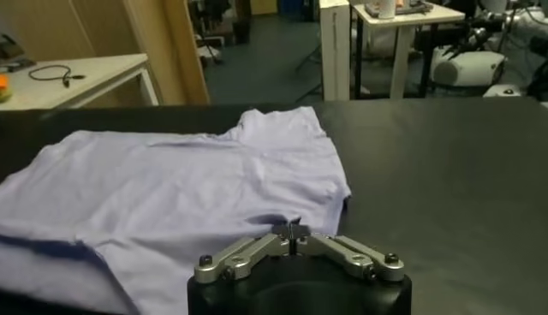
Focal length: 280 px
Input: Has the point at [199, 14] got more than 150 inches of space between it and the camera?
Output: yes
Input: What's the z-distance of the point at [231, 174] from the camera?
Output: 0.401 meters.
